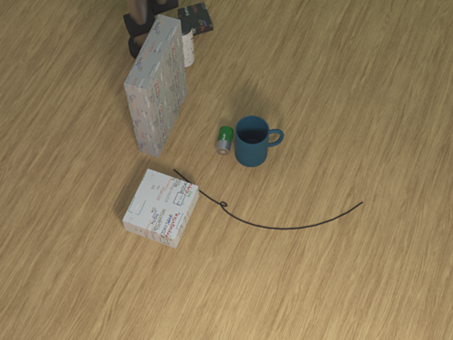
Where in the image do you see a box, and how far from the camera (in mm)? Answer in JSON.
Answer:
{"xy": [157, 85], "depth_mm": 1471}

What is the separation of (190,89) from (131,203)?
14.16 inches

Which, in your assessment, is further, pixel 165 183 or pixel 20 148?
pixel 20 148

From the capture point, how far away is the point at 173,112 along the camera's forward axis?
1659mm

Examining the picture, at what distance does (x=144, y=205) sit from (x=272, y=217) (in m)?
0.285

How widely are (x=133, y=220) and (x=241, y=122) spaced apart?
1.070ft

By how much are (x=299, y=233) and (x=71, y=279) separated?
1.656 ft

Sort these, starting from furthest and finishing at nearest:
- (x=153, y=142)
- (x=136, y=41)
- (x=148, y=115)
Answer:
(x=136, y=41), (x=153, y=142), (x=148, y=115)

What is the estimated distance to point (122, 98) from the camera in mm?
1735

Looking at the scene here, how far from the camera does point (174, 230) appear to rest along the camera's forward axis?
1.511m

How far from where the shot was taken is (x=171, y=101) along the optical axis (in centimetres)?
161.7

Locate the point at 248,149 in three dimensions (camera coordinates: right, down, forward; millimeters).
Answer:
(49, -46, 1570)

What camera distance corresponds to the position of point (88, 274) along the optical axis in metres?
1.524

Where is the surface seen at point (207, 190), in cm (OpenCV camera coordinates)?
(-4.3, 4.8, 161.6)

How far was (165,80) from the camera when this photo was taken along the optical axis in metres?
1.516

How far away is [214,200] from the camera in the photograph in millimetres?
1601

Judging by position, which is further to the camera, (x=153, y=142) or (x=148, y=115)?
(x=153, y=142)

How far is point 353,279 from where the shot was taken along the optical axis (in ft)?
4.976
